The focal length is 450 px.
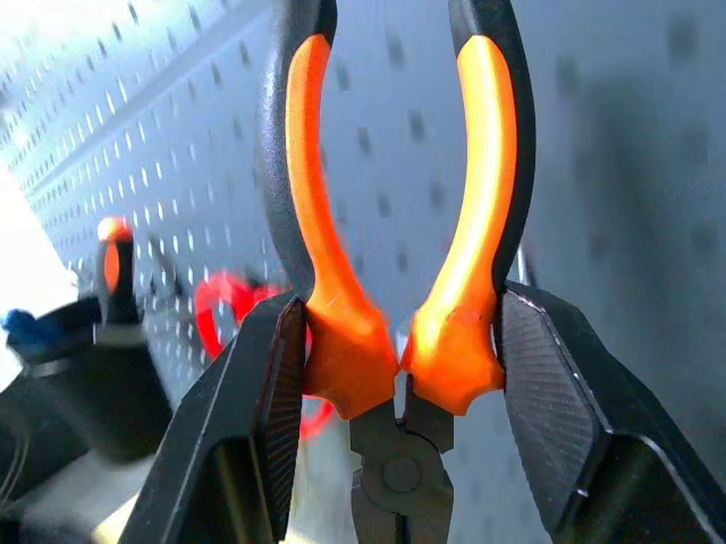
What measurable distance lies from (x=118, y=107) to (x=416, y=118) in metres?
0.218

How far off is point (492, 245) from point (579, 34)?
0.080m

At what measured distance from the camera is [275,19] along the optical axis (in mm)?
79

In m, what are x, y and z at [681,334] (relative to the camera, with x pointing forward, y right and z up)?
(0.138, 0.101, -0.020)

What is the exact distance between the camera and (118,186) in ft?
1.083

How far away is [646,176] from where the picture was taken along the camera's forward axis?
0.126 metres

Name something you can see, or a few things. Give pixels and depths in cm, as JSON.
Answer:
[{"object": "pliers", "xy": [346, 334], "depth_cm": 8.4}]

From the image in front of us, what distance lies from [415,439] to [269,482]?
0.116ft

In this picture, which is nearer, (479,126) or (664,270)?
(479,126)

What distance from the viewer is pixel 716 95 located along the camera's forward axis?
0.361ft

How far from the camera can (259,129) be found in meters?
0.080

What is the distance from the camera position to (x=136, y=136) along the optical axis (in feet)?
0.928

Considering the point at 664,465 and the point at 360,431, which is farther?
the point at 360,431

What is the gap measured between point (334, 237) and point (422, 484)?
5.4 centimetres

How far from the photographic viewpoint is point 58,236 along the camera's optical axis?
0.507 metres

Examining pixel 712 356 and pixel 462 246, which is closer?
pixel 462 246

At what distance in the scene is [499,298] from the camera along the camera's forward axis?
8.9cm

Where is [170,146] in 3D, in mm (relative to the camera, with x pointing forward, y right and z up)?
(263, -110, 73)
